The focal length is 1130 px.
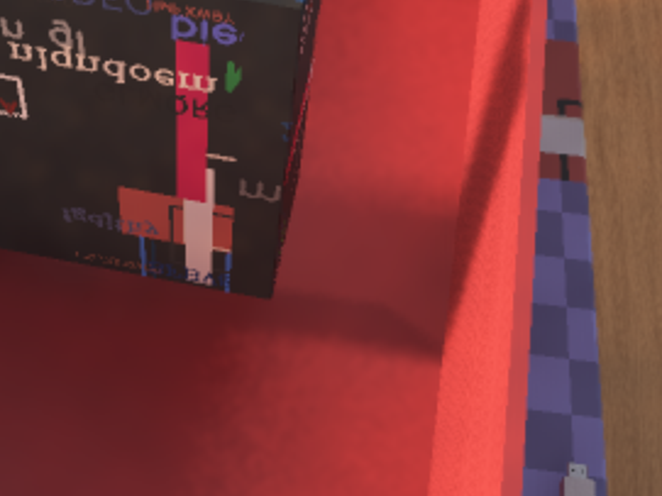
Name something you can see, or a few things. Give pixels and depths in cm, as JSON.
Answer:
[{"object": "box", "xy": [1, 25], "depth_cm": 33.6}]

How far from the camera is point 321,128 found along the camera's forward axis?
1.780ft

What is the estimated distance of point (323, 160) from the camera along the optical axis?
1.740ft

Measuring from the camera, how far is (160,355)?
0.460m

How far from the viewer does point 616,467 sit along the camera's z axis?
4.707 feet
